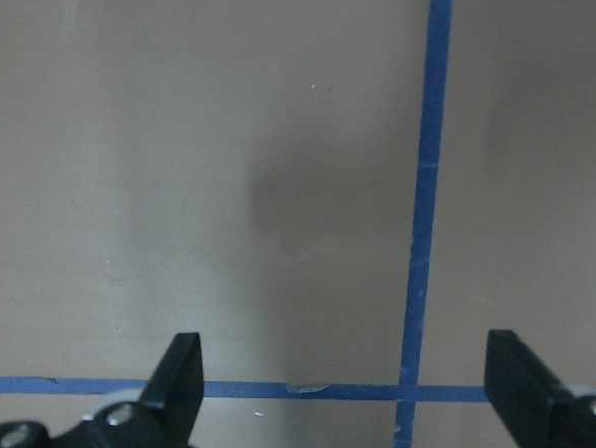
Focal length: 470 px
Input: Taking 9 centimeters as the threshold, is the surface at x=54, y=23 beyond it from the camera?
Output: Yes.
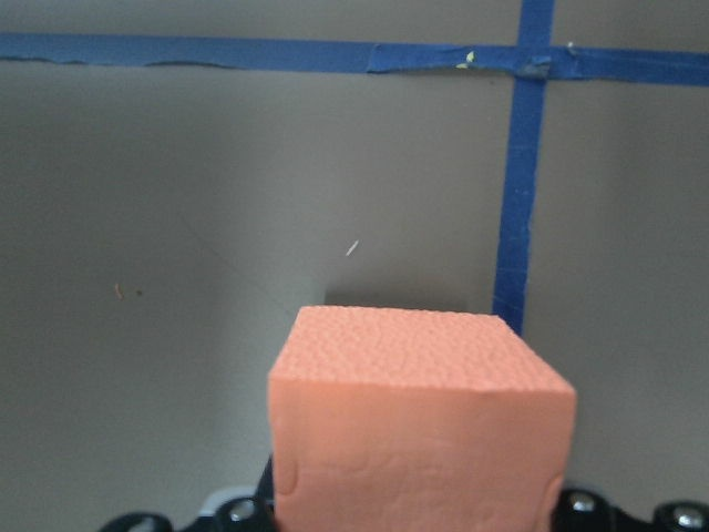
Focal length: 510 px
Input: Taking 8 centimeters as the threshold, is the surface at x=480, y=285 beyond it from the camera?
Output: Yes.
